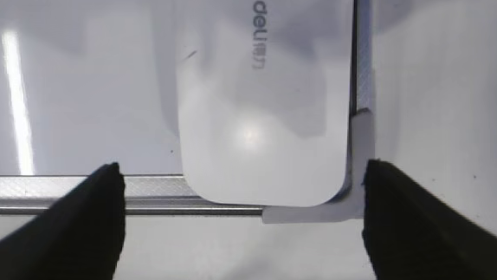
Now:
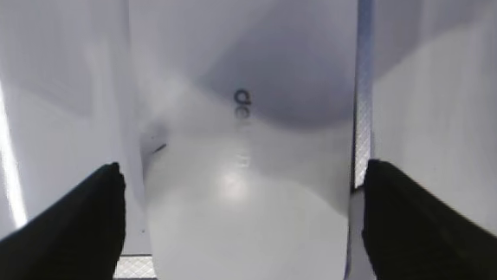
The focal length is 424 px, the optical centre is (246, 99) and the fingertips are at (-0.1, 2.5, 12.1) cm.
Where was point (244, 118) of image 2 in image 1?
[261, 26]
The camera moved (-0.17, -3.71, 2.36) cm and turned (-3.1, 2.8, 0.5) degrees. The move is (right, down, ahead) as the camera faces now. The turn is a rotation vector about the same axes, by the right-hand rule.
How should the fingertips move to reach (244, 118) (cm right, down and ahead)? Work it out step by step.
In image 1: (261, 26)
Lens distortion: small
Corrected for the turn = (261, 26) rotated by (3.1, -2.8, -0.5) degrees = (240, 2)
Shift in y = 2 − 118 = -116 px
Pixels from centre = 2 − 99 = -97 px
Depth = (focal length × move down − pixels from centre × move ahead) ÷ shift = (424 × (-3.71) − (-97) × 2.36) ÷ (-116) = (-1573.04 − (-228.92)) ÷ (-116) = -1344.12 ÷ (-116) = 11.6 cm
Right of the camera = (x − centre x) × depth ÷ focal length = (244 − 246) × 11.6 ÷ 424 = -0.1 cm
Down from the camera = (y − centre y) × depth ÷ focal length = (118 − 99) × 11.6 ÷ 424 = 0.5 cm
From the fingertips = (right, down, depth) − fingertips = (-0.1, 0.5, 11.6) − (-0.1, 2.5, 12.1) = (0.0, -2.0, -0.5) cm
Would closing now pinch that exact spot? no
